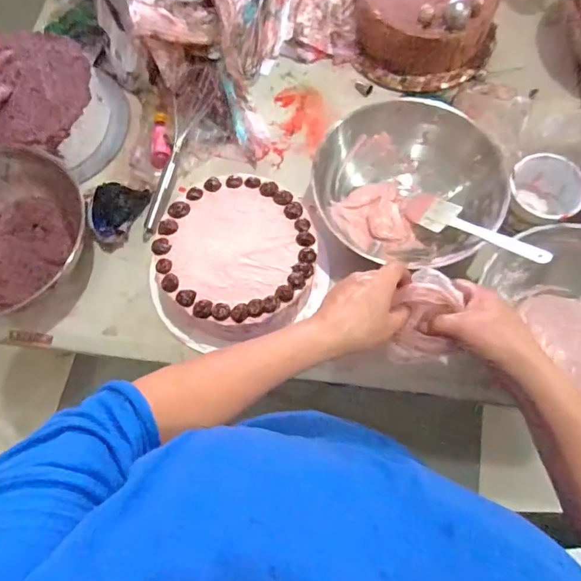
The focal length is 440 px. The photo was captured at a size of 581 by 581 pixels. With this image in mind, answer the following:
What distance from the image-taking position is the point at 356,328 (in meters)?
0.397

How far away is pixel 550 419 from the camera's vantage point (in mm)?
357

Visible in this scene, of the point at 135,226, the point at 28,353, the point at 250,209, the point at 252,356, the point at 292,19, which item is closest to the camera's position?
the point at 252,356

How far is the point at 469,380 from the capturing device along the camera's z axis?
1.830 ft

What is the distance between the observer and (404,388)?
22.50 inches

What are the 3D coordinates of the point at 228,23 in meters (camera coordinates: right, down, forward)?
(-0.093, -0.397, 0.666)

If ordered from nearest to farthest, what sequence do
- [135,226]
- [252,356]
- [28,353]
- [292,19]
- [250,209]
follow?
1. [252,356]
2. [250,209]
3. [135,226]
4. [292,19]
5. [28,353]

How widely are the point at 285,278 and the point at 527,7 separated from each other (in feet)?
2.135

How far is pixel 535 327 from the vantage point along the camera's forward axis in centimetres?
59.0

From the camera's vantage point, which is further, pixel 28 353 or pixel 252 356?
pixel 28 353

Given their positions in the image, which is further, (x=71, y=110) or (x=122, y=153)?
(x=122, y=153)

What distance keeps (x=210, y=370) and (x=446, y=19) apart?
1.981ft

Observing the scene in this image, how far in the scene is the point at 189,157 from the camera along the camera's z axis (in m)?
0.680

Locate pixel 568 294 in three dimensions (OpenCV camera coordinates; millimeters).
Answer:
(359, 6, 590)

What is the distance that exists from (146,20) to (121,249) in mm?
321

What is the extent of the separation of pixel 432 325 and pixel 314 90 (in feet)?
1.562

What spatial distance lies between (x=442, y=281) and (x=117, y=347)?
1.342 feet

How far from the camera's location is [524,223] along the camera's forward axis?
0.590 m

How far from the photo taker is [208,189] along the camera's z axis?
572 millimetres

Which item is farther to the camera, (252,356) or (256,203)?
(256,203)

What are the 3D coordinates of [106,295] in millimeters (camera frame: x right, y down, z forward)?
(-256, 8, 608)

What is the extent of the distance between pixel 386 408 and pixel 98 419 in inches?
15.08

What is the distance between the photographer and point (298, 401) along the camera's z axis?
573mm
